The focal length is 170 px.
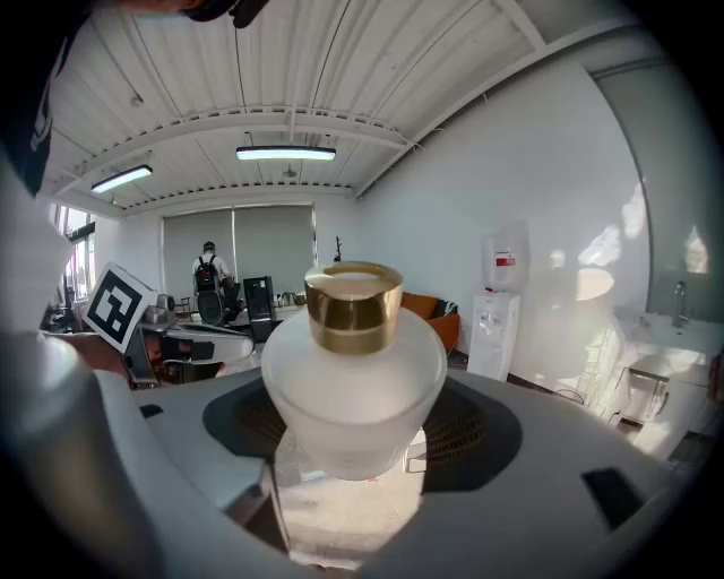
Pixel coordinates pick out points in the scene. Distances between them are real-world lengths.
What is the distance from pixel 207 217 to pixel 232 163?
1.449m

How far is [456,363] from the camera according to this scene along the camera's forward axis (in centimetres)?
165.3

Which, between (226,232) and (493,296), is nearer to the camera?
(493,296)

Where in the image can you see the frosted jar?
[353, 379]

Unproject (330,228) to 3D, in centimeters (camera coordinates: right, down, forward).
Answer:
(-66.0, -119.1, 364.1)

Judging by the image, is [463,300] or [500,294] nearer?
[500,294]

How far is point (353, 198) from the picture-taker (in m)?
3.782

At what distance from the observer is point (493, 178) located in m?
1.173

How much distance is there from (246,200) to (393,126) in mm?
3007

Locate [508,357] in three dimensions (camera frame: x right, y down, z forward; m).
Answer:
(1.242, 0.633, 1.099)

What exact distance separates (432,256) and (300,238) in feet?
8.902

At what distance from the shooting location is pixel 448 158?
1.569 m

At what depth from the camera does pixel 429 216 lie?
2.008 m

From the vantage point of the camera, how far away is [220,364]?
16.1 centimetres

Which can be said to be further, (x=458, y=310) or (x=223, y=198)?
(x=223, y=198)

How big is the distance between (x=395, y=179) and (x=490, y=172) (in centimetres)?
164.4

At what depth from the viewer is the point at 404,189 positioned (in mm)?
2380

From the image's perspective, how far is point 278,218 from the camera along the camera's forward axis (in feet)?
10.752
